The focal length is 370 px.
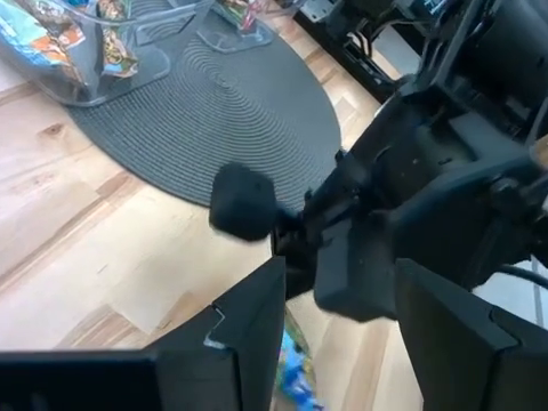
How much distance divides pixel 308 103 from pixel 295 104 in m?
0.031

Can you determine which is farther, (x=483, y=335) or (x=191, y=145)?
(x=191, y=145)

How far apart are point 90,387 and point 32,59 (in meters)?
0.364

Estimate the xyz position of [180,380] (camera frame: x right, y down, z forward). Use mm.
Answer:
(-10, 19, 40)

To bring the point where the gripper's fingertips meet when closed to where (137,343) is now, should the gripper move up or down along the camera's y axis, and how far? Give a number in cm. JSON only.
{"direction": "down", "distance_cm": 8.1}

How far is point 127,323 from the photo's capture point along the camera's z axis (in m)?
0.281

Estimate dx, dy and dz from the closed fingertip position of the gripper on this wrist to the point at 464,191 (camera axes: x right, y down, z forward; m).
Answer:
(0.061, -0.026, 0.043)

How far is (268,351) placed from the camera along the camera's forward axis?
81 mm

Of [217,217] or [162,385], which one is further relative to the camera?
[217,217]

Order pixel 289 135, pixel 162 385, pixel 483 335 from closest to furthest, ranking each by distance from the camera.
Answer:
1. pixel 162 385
2. pixel 483 335
3. pixel 289 135

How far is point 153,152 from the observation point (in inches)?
14.44

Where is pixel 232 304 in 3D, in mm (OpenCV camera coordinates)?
(-8, 20, 76)

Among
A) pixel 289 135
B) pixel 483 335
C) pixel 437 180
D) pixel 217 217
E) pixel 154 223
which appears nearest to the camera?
pixel 483 335

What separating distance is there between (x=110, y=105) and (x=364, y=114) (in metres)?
0.411

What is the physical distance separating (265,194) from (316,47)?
1.596 ft

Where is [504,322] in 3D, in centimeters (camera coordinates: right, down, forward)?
(4.2, 2.1, 6.3)

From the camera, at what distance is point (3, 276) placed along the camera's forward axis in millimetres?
258

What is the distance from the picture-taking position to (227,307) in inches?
2.93

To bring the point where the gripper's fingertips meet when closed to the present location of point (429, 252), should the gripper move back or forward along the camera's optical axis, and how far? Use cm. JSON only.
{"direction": "forward", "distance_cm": 5.9}

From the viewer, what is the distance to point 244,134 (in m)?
0.446

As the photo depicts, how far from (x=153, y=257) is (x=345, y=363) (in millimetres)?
209

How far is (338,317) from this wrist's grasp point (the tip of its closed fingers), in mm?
294

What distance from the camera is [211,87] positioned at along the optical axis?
1.494ft

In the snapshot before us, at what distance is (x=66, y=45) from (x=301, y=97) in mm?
307

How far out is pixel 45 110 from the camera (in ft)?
1.089

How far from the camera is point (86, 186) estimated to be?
0.317 meters

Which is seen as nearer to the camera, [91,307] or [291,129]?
[91,307]
